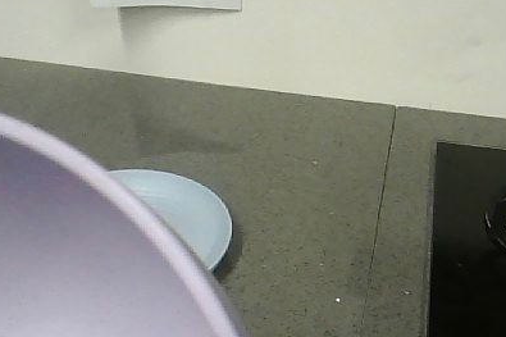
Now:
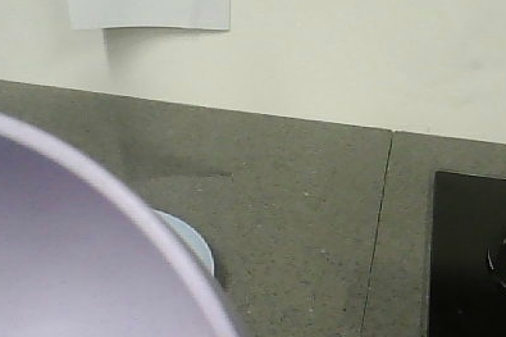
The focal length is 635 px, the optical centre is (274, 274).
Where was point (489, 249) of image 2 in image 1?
[487, 210]
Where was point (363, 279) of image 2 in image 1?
[369, 238]
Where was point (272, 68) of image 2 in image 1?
[281, 46]
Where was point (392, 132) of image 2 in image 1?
[395, 107]
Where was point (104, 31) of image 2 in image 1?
[120, 10]
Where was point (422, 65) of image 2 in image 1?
[423, 43]
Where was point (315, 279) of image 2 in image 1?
[325, 238]
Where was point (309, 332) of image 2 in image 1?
[320, 283]
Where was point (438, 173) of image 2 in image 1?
[439, 144]
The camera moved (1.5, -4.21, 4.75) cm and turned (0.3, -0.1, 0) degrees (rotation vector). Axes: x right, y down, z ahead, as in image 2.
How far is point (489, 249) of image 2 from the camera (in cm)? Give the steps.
Same point in image 1: (487, 210)
Lens distortion: small
Without the rotation = (487, 210) rotated by (-0.3, 0.1, 0) degrees = (488, 213)
Parallax in y = 213 - 249 = -36 px
Pixels from centre = 213 - 274 = -61 px
Depth = (focal length * move down - pixels from centre * move ahead) / parallax = (635 * (-4.21) - (-61) * 4.75) / (-36) = (-2673.35 - (-289.75)) / (-36) = -2383.6 / (-36) = 66.2 cm
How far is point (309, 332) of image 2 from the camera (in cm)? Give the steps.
Same point in image 1: (320, 283)
Lens distortion: small
Without the rotation = (320, 283) rotated by (-0.3, 0.1, 0) degrees = (321, 286)
Parallax in y = 286 - 332 = -46 px
Pixels from centre = 286 - 274 = 12 px
Depth = (focal length * move down - pixels from centre * move ahead) / parallax = (635 * (-4.21) - 12 * 4.75) / (-46) = (-2673.35 - 57) / (-46) = -2730.35 / (-46) = 59.4 cm
